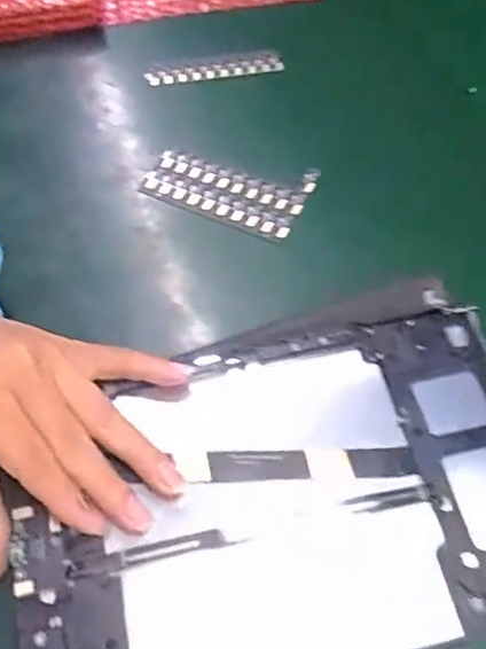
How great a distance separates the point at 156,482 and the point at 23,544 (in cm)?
6.2

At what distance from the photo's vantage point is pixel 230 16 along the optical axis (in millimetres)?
499

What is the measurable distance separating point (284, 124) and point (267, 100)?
0.092 feet

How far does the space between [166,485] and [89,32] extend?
35.9cm

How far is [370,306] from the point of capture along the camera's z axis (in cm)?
35.1

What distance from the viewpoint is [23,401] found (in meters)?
0.277

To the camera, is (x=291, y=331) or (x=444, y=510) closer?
(x=444, y=510)

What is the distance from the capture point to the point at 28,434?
0.906 feet

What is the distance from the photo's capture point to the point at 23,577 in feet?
0.922

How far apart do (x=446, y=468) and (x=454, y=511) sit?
0.066ft

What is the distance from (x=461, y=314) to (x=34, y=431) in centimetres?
21.4

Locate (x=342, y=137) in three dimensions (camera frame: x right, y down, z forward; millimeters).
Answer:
(90, -170, 590)

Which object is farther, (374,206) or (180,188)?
(374,206)

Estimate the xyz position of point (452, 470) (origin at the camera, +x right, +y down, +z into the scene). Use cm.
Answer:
(9.4, 6.6, 30.5)

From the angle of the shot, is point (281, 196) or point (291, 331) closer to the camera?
point (291, 331)

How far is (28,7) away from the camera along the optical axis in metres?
0.471

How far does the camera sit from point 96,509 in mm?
289

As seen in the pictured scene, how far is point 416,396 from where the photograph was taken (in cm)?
32.1

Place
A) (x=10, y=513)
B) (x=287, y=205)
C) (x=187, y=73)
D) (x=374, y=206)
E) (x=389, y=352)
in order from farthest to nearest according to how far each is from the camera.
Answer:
1. (x=374, y=206)
2. (x=187, y=73)
3. (x=287, y=205)
4. (x=389, y=352)
5. (x=10, y=513)

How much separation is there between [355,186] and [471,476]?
365 millimetres

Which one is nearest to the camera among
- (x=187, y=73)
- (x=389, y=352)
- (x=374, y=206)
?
(x=389, y=352)

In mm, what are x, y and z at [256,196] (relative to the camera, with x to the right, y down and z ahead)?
(8, -79, 404)

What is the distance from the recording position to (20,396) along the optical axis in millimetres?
276
